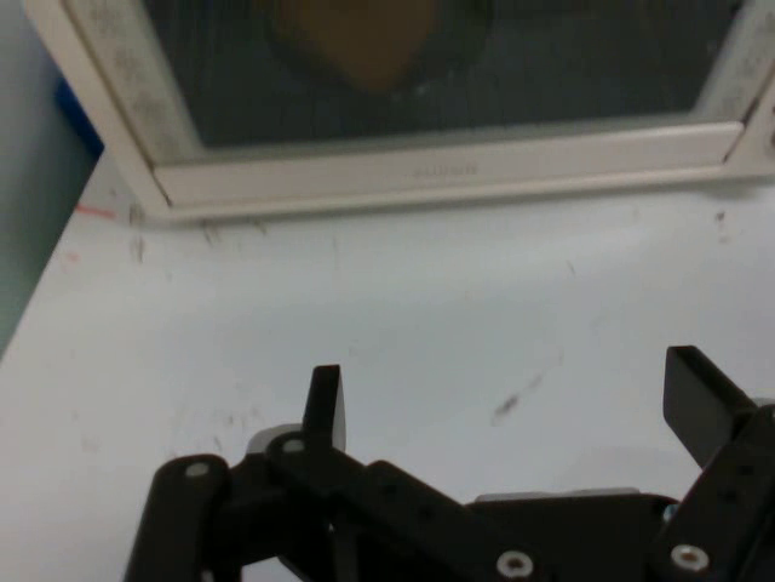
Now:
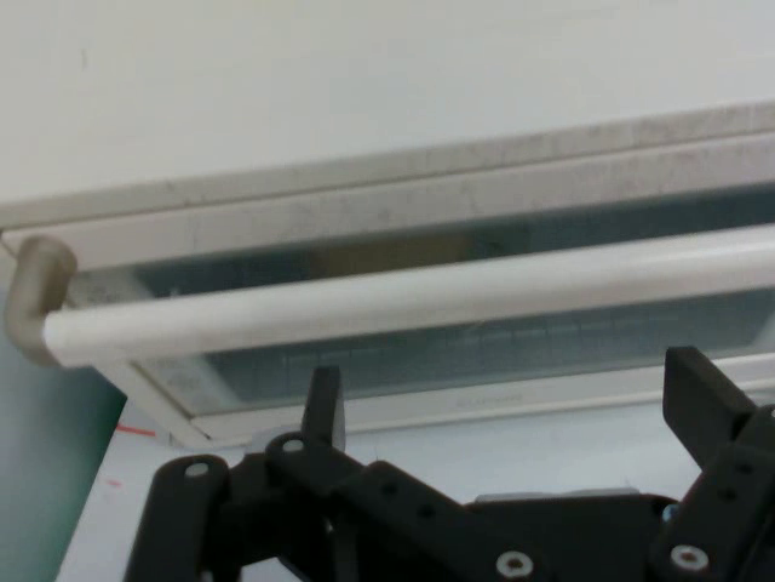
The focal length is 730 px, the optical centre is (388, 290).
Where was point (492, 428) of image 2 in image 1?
[446, 215]
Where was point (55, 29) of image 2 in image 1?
out of view
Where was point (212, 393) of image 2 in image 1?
[176, 132]
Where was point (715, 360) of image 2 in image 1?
[658, 128]
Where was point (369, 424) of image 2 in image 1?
[329, 199]
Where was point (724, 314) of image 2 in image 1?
[669, 71]
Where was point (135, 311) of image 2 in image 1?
out of view
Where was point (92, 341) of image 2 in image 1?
out of view
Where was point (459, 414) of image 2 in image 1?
[416, 189]
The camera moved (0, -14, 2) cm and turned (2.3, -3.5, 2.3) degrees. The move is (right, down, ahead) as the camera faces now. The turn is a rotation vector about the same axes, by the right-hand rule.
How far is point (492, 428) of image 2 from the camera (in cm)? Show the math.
Same point in image 1: (446, 215)
Lens distortion: small
Without the rotation = (446, 215) rotated by (-2.3, 3.5, -2.3) degrees = (488, 241)
Disparity in y = 241 - 428 = -187 px
Pixels from centre = 241 - 290 = -49 px
Depth = (focal length * move down - pixels from centre * move ahead) / disparity = (730 * (-14) - (-49) * 2) / (-187) = (-10220 - (-98)) / (-187) = -10122 / (-187) = 54.1 cm
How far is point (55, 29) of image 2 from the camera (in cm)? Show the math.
Same point in image 1: out of view, so can't triangulate
Depth by eye: about 32.1 cm
